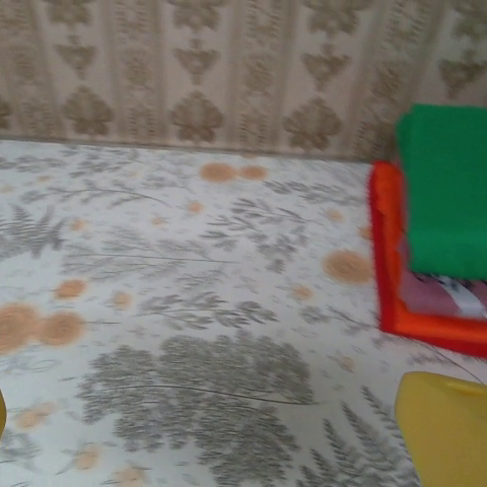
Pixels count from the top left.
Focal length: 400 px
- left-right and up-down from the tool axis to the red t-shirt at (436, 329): right by 6 in; down by 4 in
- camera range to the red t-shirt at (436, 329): 11 in
